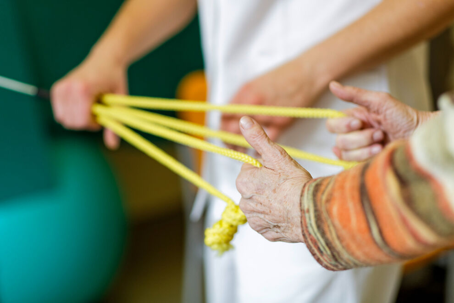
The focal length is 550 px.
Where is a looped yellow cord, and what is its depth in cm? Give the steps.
Pixel: (164, 131)
Edges: (92, 110), (355, 164)
Apparent size = √((355 - 92)² + (164 - 110)²) = 268 px
Physical size ≈ 39.9 cm
Distance from the camera = focal length × physical size / apparent size = 550 × 39.9 / 268 = 81.9 cm
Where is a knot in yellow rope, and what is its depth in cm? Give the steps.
Pixel: (224, 228)
Edges: (212, 249), (238, 206)
Apparent size = √((238 - 212)² + (249 - 206)²) = 50 px
Physical size ≈ 6.2 cm
Distance from the camera = focal length × physical size / apparent size = 550 × 6.2 / 50 = 68.2 cm
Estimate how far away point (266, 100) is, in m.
0.88
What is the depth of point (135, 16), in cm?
107.4
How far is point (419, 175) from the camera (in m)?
0.49
